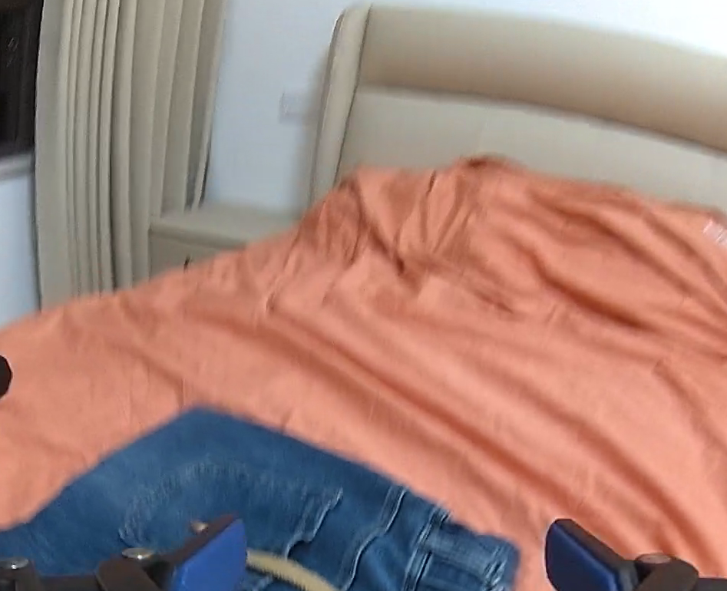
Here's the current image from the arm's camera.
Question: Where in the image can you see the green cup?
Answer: Not found.

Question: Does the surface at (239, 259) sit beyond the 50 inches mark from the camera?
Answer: No.

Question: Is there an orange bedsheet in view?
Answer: Yes.

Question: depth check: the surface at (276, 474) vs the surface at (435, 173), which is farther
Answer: surface at (435, 173)

